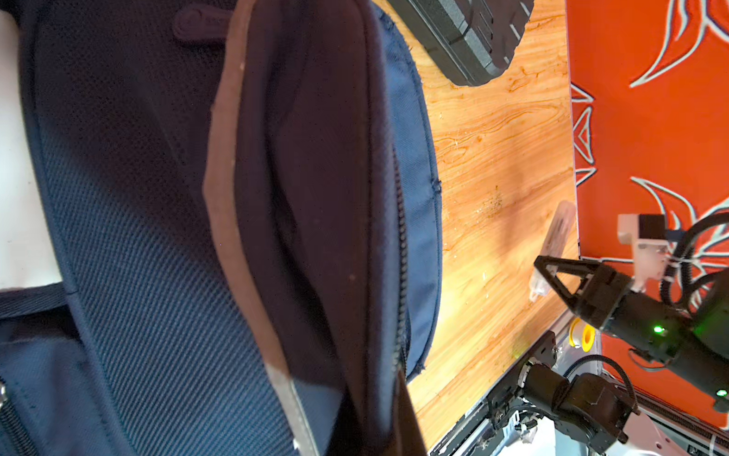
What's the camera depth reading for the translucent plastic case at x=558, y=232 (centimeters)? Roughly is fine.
58 cm.
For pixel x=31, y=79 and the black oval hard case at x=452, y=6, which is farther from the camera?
It's the black oval hard case at x=452, y=6.
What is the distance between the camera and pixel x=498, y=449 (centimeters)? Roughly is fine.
Roughly 56 cm.
